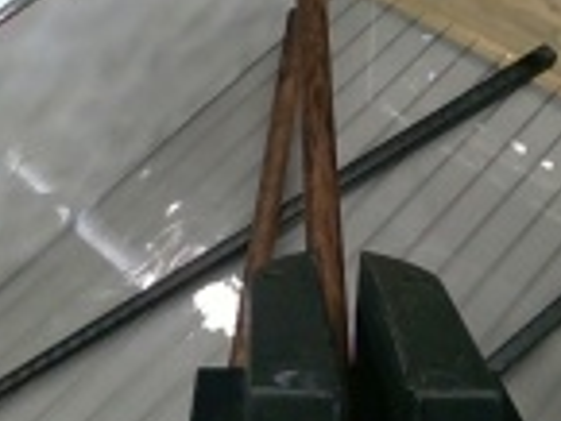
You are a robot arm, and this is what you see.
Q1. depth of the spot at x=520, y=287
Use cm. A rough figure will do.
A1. That's 22 cm.

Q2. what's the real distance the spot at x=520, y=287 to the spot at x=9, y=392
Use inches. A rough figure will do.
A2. ~5 in

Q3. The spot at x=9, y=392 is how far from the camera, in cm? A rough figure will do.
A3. 21 cm.

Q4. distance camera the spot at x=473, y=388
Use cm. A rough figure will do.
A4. I'd estimate 7 cm.

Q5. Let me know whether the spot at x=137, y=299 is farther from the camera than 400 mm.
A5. no

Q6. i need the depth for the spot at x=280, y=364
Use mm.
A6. 77 mm.

